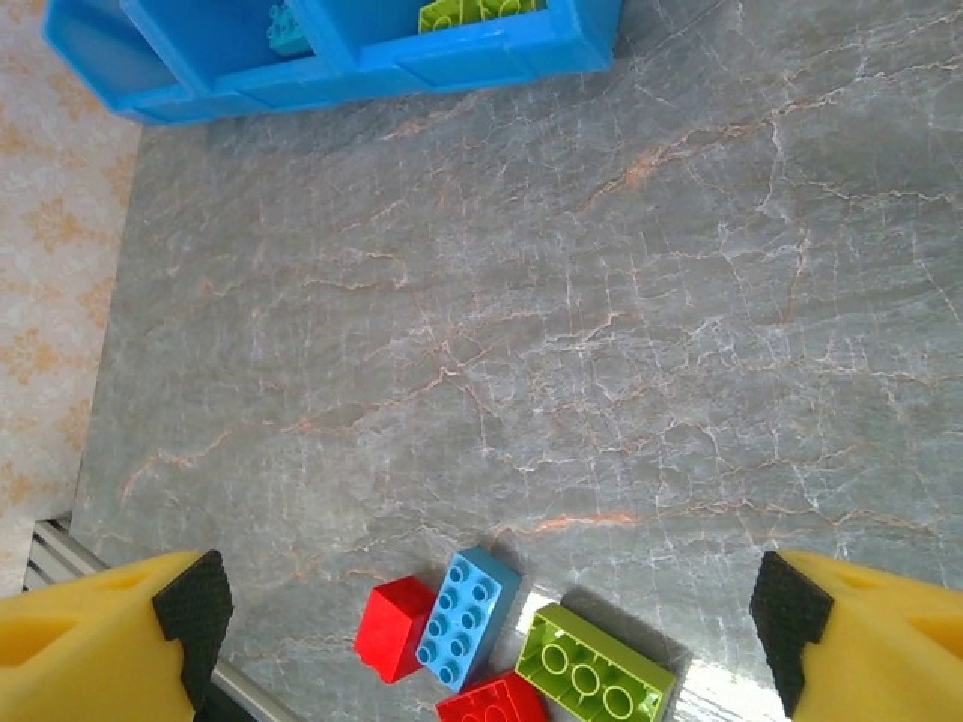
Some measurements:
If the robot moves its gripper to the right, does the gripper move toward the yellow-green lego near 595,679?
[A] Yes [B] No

A

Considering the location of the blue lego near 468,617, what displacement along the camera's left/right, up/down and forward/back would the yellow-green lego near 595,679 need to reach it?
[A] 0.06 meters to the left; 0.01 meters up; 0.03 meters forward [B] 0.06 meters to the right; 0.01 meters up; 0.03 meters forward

A

